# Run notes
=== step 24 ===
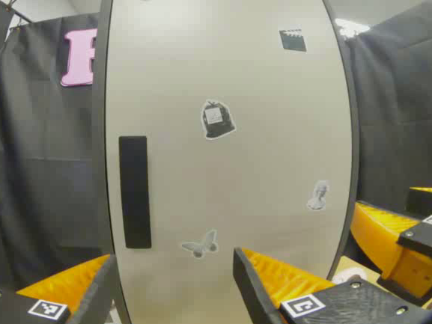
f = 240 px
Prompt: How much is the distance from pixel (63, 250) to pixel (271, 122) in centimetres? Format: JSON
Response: {"answer_cm": 106.2}

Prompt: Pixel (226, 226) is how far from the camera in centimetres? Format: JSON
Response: {"answer_cm": 32.8}

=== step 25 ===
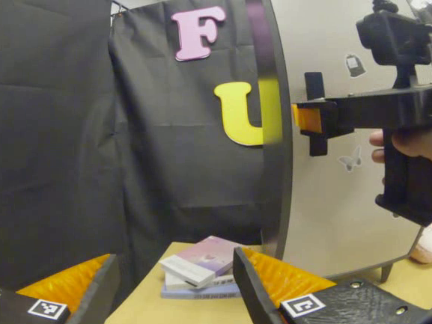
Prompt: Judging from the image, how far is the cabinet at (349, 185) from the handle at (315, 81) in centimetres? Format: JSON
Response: {"answer_cm": 24.5}

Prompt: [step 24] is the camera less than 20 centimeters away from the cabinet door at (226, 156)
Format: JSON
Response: {"answer": false}

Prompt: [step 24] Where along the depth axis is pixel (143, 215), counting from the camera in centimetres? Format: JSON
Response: {"answer_cm": 29.6}

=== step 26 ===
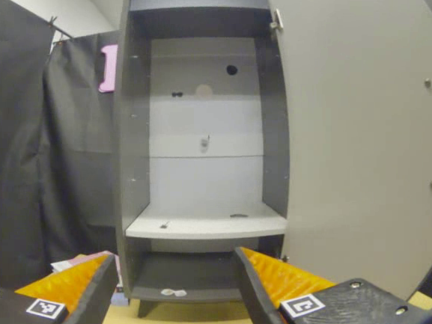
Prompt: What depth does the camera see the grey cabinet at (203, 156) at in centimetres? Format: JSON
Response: {"answer_cm": 79.3}

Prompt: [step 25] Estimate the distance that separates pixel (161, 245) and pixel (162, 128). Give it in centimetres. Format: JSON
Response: {"answer_cm": 73.2}

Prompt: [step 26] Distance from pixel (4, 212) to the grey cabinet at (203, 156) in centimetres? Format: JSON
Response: {"answer_cm": 98.1}

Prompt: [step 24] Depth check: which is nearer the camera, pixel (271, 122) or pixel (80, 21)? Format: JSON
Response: {"answer": "pixel (271, 122)"}

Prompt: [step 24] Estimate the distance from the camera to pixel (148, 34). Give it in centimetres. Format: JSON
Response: {"answer_cm": 27.4}

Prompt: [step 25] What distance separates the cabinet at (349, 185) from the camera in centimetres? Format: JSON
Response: {"answer_cm": 43.9}

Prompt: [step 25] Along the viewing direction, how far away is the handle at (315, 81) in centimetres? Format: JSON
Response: {"answer_cm": 36.8}

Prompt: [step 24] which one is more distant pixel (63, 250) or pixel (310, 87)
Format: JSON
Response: {"answer": "pixel (63, 250)"}

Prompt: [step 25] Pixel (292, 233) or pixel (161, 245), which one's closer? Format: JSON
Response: {"answer": "pixel (292, 233)"}

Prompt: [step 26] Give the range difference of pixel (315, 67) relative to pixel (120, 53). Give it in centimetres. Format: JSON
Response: {"answer_cm": -7.4}

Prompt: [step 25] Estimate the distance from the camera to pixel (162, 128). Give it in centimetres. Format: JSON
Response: {"answer_cm": 112.2}

